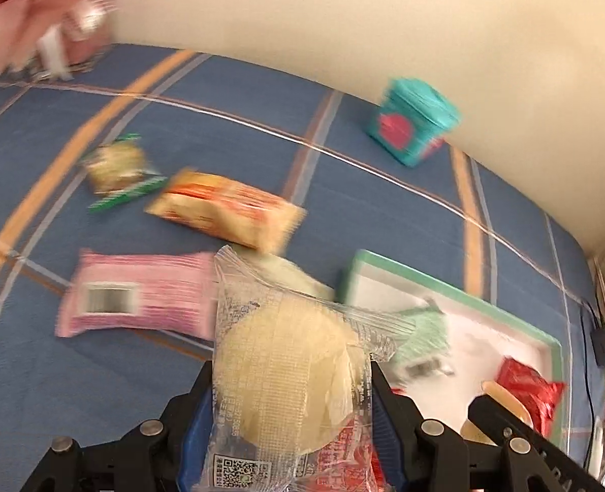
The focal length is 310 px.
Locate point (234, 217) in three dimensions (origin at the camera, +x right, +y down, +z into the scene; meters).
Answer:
(-0.046, -0.020, 0.212)

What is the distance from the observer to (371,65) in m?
0.41

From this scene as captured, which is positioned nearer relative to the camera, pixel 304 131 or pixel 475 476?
pixel 475 476

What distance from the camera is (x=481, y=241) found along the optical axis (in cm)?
33.2

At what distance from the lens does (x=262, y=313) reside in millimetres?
105

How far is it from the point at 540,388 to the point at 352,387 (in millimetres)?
235

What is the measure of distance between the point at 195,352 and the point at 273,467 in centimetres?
12.6

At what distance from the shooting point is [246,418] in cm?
8.8

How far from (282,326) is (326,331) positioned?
15 mm

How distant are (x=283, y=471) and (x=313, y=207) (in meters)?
0.23

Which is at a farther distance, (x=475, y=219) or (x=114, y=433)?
(x=475, y=219)

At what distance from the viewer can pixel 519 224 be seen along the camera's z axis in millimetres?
396

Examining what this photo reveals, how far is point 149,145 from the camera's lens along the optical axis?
0.27 m

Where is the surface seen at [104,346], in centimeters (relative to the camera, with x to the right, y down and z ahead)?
(-13.4, 6.4, 17.3)

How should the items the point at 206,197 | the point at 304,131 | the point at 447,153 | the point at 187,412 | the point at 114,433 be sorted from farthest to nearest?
the point at 447,153, the point at 304,131, the point at 206,197, the point at 114,433, the point at 187,412

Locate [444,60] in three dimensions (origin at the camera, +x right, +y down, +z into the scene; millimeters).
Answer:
(210, -282, 371)

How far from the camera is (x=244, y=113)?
32.5 centimetres

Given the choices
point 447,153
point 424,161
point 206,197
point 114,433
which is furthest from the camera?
point 447,153

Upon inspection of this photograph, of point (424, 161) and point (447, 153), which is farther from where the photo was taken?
point (447, 153)

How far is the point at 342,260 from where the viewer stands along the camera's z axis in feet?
0.85

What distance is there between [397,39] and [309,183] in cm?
29.0

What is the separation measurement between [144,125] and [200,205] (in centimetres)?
15.2

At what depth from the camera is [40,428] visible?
0.412 ft
